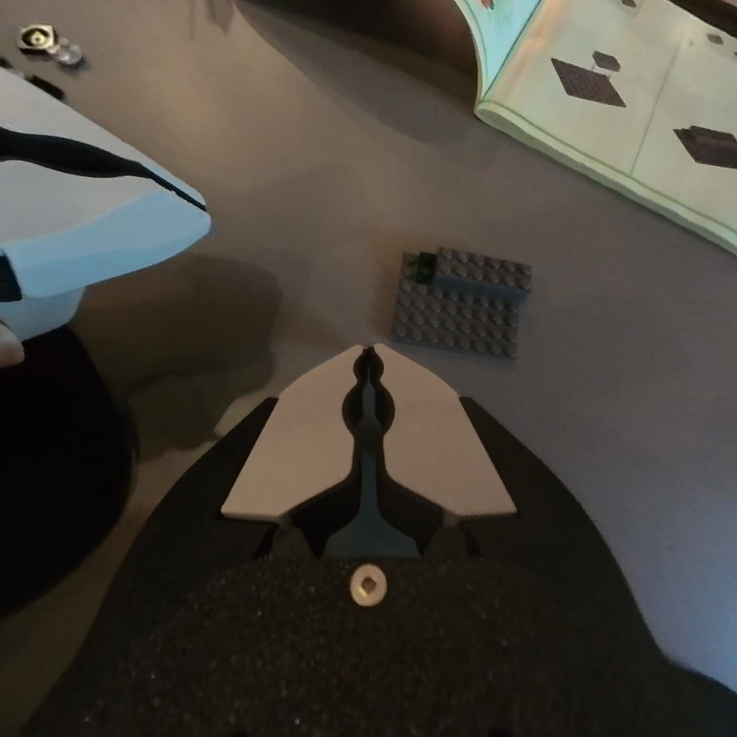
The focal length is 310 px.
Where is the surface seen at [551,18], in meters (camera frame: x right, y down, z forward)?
(0.122, -0.234, 0.207)

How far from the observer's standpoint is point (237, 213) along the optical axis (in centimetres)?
16.2

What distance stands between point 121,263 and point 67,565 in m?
0.120

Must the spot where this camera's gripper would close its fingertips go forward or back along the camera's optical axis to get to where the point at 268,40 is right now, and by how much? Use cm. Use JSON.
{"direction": "forward", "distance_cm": 4.4}

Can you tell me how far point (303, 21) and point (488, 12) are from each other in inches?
4.45

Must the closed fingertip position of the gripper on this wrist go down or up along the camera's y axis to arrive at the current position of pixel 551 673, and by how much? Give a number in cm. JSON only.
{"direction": "down", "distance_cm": 4.9}

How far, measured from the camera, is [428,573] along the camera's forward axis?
0.167 ft

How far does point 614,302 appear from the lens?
171 millimetres

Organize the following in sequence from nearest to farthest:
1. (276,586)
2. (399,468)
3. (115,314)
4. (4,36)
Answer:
(276,586)
(399,468)
(115,314)
(4,36)

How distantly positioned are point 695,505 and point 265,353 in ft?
0.721

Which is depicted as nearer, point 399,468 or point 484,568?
point 484,568

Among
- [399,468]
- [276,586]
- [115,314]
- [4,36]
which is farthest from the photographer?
[4,36]

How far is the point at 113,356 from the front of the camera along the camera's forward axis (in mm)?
140

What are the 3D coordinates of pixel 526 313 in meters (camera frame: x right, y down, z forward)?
(0.084, -0.030, 0.165)

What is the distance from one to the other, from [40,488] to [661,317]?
29.8cm

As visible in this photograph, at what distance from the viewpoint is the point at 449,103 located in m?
0.191

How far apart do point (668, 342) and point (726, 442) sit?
2.22 inches

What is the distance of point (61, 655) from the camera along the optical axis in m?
0.115

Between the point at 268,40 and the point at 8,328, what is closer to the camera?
the point at 8,328

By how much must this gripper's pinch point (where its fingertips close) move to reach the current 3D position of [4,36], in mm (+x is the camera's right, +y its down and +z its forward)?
(-202, -175, 27)

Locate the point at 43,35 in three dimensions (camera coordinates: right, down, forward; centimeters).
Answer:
(-17.9, -18.4, 17.0)

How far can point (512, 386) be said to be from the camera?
0.155 meters

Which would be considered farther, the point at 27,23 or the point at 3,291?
the point at 27,23

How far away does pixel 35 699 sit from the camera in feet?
0.364

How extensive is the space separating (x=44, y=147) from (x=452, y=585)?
5.13 inches

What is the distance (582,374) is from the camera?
160mm

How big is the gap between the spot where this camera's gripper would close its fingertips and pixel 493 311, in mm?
69
